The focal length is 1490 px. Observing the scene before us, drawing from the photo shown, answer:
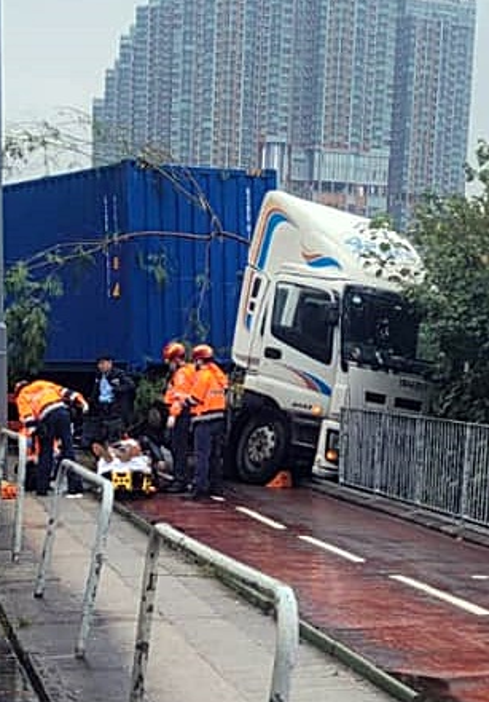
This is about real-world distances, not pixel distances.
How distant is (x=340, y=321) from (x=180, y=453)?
8.91 ft

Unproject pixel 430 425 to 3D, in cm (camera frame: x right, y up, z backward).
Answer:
(222, -88, -1769)

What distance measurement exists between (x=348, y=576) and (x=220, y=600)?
1842mm

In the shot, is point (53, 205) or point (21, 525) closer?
point (21, 525)

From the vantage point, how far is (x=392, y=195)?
3389 centimetres

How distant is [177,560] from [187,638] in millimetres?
3160

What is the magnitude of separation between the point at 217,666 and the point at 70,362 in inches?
602

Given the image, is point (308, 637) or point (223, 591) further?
point (223, 591)

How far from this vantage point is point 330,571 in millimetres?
12891

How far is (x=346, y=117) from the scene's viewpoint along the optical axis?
140ft

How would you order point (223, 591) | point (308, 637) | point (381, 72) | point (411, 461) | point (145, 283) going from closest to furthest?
point (308, 637)
point (223, 591)
point (411, 461)
point (145, 283)
point (381, 72)

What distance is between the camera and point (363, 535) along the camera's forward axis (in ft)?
51.5

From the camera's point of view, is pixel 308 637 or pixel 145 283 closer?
pixel 308 637

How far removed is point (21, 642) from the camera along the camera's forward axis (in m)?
9.43

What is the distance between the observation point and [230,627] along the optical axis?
1007cm

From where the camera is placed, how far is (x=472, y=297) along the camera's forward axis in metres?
17.6

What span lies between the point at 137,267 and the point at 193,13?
22.2 m

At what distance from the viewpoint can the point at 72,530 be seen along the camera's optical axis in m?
15.6

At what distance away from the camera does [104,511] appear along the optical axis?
8.56 metres

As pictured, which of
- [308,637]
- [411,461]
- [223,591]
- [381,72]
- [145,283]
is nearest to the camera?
[308,637]

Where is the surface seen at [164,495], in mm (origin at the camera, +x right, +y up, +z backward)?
(-1022, -1848, -19136)

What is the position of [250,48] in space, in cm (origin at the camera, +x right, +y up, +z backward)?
(19, 832, -4218)

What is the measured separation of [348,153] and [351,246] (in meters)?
18.7
